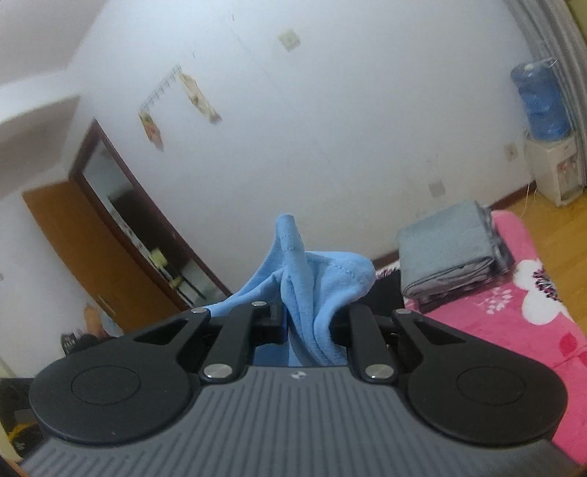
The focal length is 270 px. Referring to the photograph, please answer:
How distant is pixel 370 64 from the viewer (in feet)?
3.52

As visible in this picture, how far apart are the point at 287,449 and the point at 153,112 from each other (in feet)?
6.11

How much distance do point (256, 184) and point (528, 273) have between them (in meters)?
1.39

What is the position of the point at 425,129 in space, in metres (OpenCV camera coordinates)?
(0.616, -0.496, 1.164)

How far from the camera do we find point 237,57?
1.18m

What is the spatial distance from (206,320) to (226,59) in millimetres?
1491

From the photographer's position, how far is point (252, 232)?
1749mm

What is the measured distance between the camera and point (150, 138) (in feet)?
5.11

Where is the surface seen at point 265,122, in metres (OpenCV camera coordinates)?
(-0.175, -0.573, 1.350)

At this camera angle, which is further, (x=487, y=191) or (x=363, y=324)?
(x=487, y=191)

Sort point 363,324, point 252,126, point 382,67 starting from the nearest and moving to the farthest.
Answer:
point 363,324
point 382,67
point 252,126

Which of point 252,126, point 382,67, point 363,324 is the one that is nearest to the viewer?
point 363,324

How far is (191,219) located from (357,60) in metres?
1.46

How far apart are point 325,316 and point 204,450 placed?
0.07m

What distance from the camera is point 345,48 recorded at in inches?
41.56

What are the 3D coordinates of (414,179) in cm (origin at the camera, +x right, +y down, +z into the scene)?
(60.0, -26.9, 131.5)

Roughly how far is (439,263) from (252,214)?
128.9 centimetres

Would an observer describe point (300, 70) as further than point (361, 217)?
No

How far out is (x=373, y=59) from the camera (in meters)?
1.05

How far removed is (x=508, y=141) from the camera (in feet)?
3.44

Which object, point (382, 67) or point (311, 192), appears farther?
point (311, 192)

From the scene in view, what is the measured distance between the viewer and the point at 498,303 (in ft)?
1.53

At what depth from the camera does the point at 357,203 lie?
57.76 inches
